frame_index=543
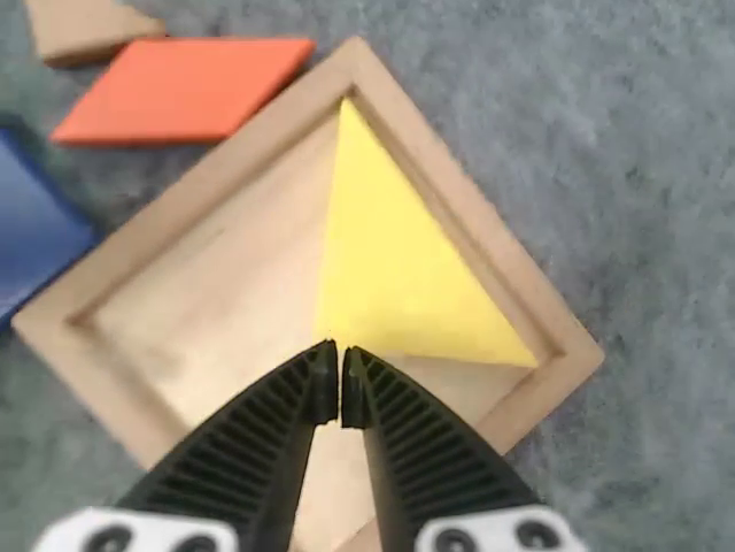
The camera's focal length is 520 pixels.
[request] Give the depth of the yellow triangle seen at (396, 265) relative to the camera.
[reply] I'd say 15.4 centimeters.
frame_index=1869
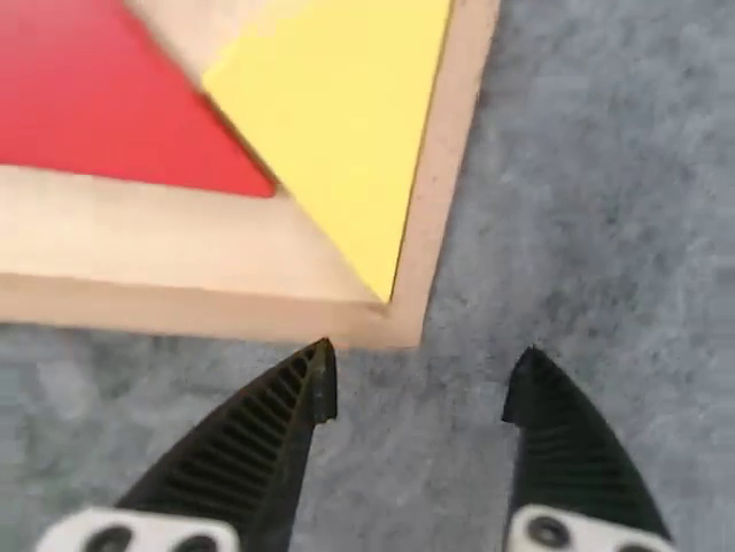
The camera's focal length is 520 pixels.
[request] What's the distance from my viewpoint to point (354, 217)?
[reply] The depth is 13.4 centimeters.
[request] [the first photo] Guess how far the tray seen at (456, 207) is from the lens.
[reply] Its depth is about 15.3 centimeters.
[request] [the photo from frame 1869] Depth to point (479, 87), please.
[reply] It's about 13.0 centimeters away.
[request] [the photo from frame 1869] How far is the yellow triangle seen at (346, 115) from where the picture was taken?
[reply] About 12.3 centimeters.
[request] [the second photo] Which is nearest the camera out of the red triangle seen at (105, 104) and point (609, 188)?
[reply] The red triangle seen at (105, 104) is closer to the camera.
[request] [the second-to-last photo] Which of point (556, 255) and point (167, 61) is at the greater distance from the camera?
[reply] The farther one is point (556, 255).
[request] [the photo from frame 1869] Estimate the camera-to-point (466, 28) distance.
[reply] Close to 12.2 centimeters.
